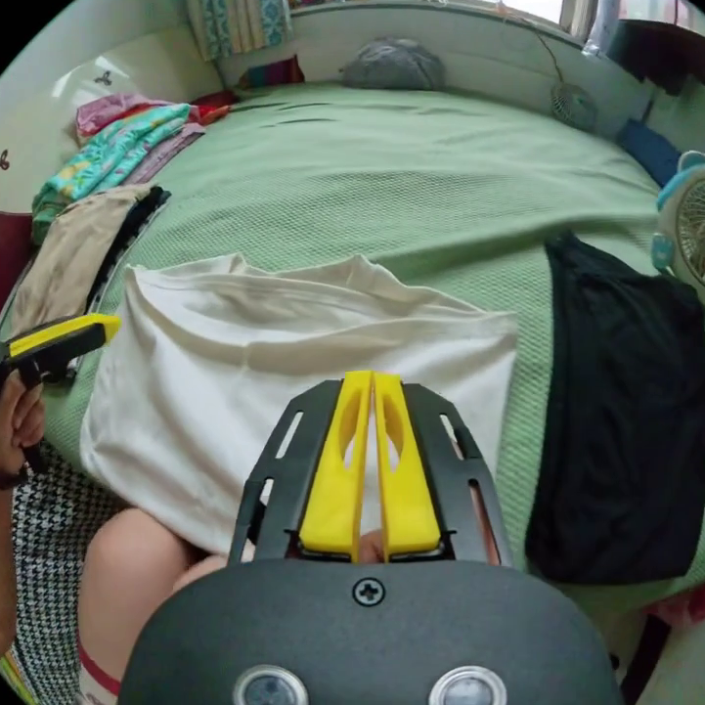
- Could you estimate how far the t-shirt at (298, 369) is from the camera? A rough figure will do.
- 23 centimetres
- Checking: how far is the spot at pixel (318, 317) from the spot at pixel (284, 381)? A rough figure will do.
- 7 centimetres
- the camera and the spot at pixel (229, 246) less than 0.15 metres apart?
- no
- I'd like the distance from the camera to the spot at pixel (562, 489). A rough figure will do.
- 14 centimetres
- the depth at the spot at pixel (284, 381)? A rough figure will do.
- 23 centimetres
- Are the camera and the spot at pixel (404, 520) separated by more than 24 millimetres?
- yes
